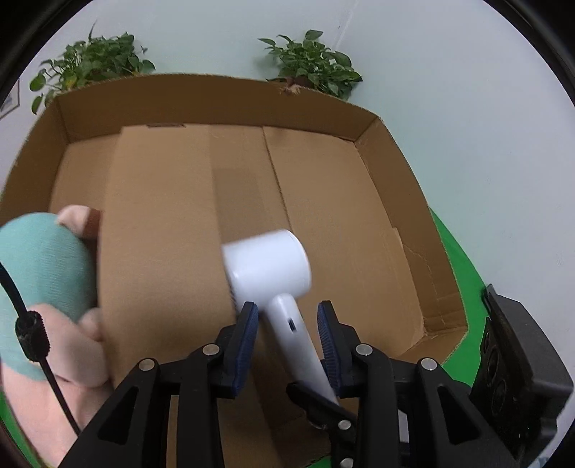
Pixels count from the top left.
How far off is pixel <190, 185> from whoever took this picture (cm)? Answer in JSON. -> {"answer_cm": 13.3}
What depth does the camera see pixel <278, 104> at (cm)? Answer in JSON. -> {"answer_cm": 23.7}
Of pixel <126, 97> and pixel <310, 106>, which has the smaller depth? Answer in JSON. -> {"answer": "pixel <126, 97>"}
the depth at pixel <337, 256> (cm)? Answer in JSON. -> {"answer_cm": 24.3}
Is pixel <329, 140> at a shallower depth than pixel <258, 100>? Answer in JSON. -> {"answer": false}
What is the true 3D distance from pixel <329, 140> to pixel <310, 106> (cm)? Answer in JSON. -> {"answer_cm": 7.4}
